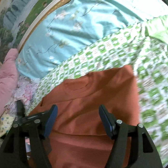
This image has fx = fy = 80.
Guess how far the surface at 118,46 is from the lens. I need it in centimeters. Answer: Roughly 34.4 centimeters
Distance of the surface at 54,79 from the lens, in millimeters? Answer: Roughly 512 millimeters
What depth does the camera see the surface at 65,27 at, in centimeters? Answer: Roughly 35.3 centimeters
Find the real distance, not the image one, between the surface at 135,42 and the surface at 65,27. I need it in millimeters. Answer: Roughly 370 millimeters
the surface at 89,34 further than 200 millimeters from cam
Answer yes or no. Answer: Yes
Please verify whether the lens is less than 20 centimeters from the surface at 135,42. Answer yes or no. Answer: No
